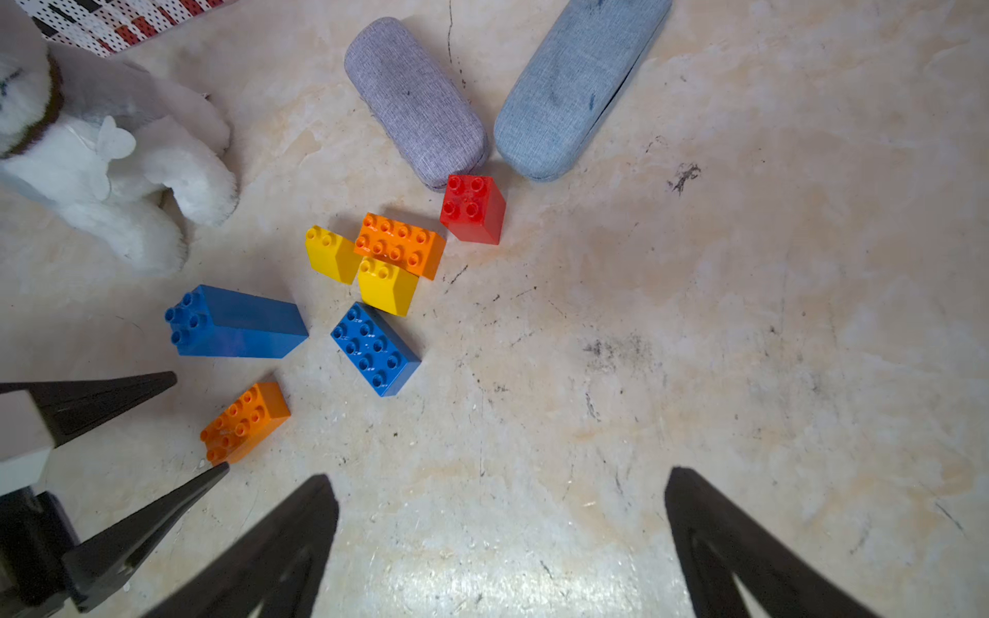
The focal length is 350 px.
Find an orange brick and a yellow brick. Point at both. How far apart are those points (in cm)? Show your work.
Orange brick: at (255, 415), depth ~ 27.0 cm
Yellow brick: at (386, 284), depth ~ 24.9 cm
Offset in the image plane ~ 14.5 cm
Depth offset = 27.0 - 24.9 = 2.1 cm
Total distance = sqrt(offset in the image plane**2 + depth offset**2) = sqrt(14.5**2 + 2.1**2) = 14.7 cm
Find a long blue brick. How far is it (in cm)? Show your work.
Location: (221, 323)
Edge pixels: (235, 356), (237, 292)
Span in the image = sqrt((237 - 235)**2 + (356 - 292)**2) = 64 px
Physical span ~ 4.4 cm
Depth = focal length * physical span / span in the image = 350 * 4.4 / 64 = 24.1 cm
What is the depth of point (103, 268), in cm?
37.4
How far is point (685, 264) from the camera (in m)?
0.23
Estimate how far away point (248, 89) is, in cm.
36.7
